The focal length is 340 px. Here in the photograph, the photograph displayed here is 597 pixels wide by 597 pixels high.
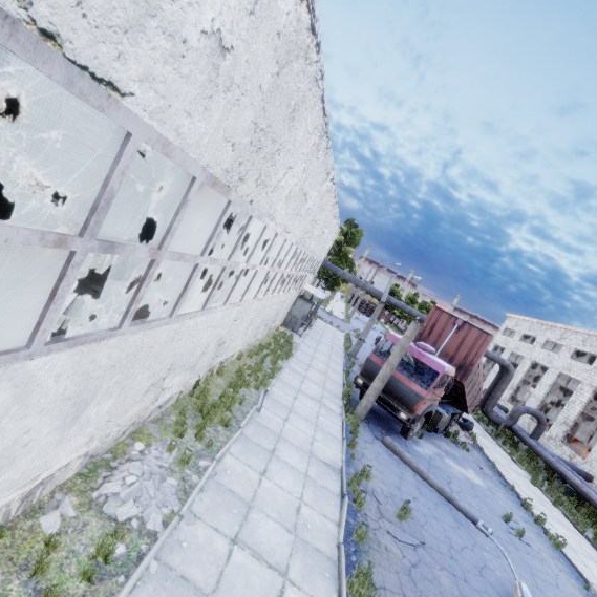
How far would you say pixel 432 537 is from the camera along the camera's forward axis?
30.2ft

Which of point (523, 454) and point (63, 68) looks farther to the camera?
point (523, 454)

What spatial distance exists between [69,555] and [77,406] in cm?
191

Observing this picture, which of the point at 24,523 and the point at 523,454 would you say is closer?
the point at 24,523

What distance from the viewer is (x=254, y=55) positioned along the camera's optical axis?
3.84 m

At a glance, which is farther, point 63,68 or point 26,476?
point 26,476

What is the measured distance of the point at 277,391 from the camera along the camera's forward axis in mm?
12546

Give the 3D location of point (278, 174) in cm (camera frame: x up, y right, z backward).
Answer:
(253, -41, -675)

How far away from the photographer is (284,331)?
20.3 meters

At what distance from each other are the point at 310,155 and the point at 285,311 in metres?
13.5

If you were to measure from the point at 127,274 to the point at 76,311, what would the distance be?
597cm

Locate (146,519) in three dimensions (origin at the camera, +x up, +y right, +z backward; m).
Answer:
(-3.48, -2.41, -5.39)

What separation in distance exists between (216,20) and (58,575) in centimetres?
646

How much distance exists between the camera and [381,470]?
1116 centimetres

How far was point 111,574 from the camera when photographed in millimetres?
4482

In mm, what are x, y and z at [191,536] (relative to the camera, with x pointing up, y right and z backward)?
(-3852, -1743, -5558)

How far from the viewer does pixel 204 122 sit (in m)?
3.66

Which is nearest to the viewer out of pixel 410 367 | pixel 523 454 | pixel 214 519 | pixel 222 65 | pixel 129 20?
pixel 129 20

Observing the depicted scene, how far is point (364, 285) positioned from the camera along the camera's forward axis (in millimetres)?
26785

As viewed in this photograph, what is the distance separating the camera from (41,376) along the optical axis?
136 inches

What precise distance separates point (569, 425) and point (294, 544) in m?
30.9

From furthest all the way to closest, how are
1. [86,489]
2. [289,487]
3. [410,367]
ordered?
1. [410,367]
2. [289,487]
3. [86,489]

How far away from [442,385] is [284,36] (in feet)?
48.3
